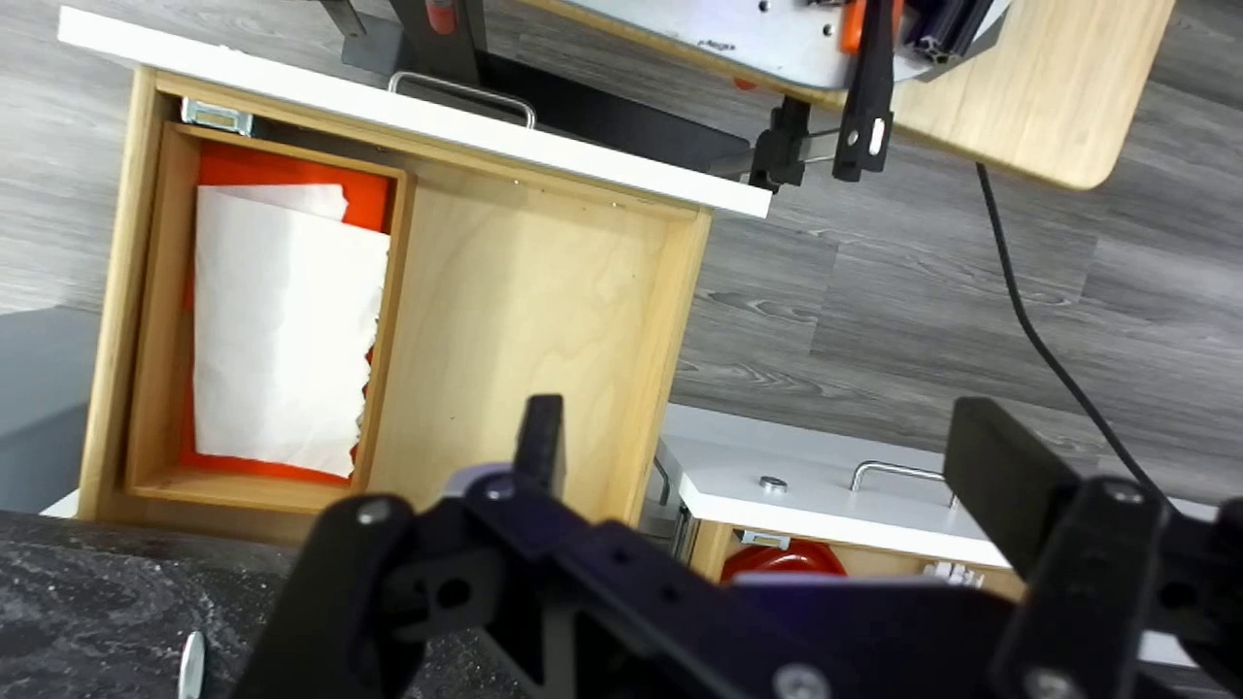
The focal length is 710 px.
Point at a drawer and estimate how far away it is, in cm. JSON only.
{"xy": [546, 255], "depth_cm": 57.7}
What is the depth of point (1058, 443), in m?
1.55
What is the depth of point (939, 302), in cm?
144.4
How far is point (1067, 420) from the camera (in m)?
1.55
